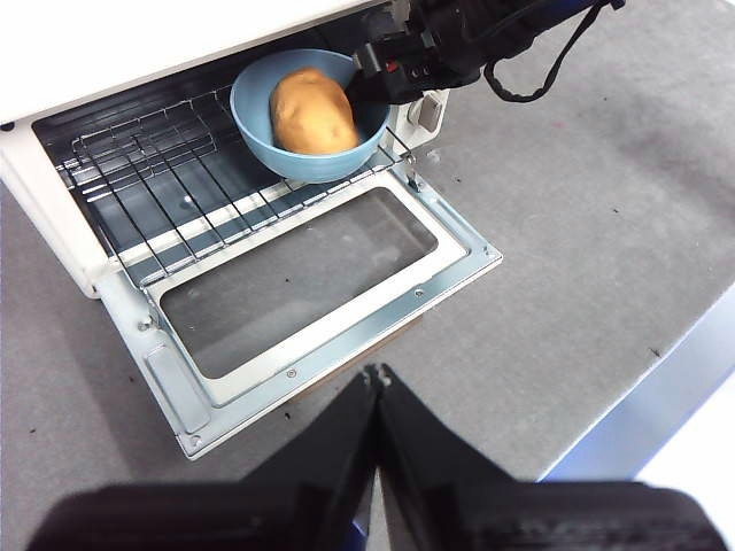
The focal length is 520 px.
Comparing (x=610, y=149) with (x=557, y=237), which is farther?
(x=610, y=149)

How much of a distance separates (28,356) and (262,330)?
0.179 m

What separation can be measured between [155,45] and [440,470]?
0.305m

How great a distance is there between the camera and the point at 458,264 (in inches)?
17.47

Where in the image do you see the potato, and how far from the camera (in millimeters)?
[312, 111], 392 millimeters

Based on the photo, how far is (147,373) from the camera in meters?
0.363

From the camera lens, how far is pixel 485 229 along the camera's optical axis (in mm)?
515

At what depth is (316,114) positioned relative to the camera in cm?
39.2

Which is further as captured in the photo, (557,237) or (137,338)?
(557,237)

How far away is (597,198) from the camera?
1.804 ft

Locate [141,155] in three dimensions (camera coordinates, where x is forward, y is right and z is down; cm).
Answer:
(45.6, -20.4, -10.5)

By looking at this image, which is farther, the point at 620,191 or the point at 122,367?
the point at 620,191

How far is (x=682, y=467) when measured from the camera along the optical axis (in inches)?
15.88

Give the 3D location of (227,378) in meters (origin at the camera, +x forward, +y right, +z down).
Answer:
(0.369, -0.105, 0.072)

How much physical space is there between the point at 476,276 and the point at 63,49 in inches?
12.61

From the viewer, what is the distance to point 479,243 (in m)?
0.459

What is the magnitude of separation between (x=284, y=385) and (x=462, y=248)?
0.638 feet

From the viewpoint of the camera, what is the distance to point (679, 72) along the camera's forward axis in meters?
0.680
